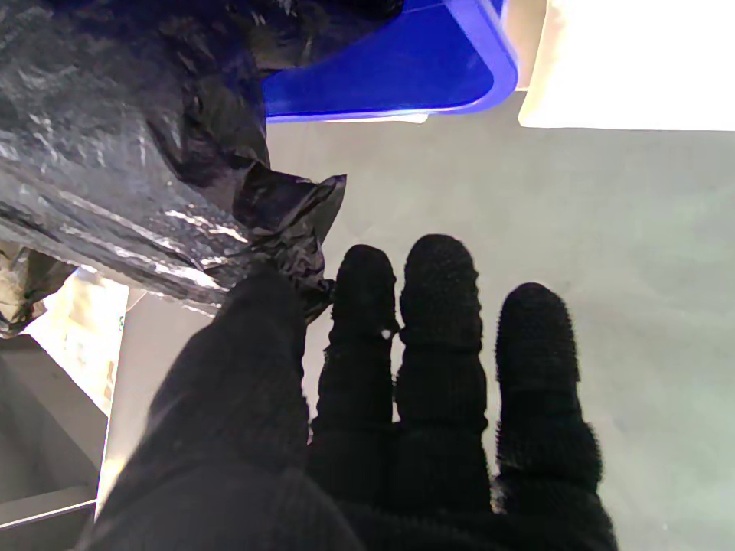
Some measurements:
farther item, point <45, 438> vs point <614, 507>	Point <45, 438>.
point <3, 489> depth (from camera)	10 feet.
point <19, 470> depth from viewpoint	11 feet.
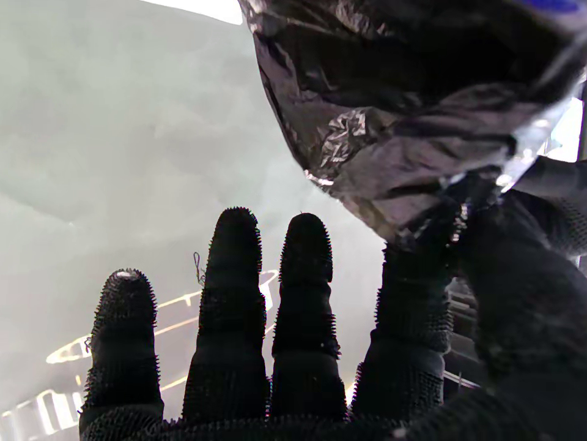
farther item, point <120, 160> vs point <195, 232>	Point <195, 232>.
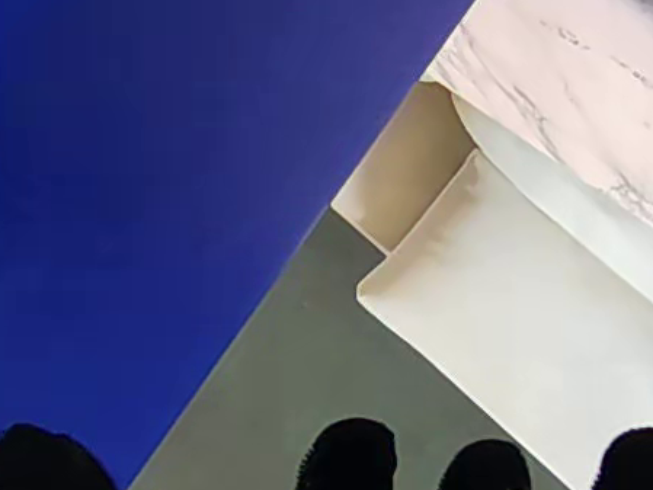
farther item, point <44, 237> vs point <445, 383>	Point <445, 383>.
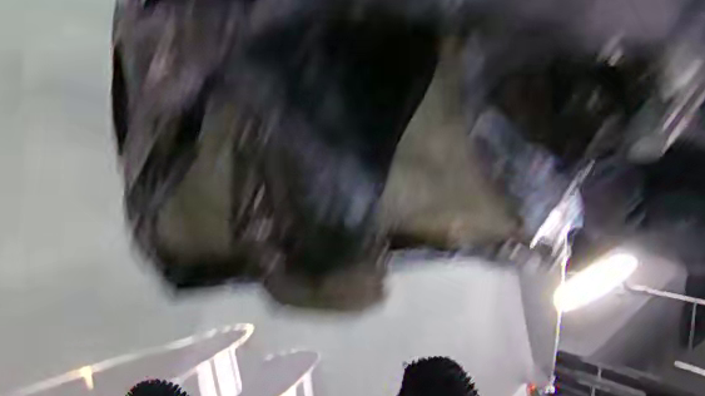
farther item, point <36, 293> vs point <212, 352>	Point <212, 352>.
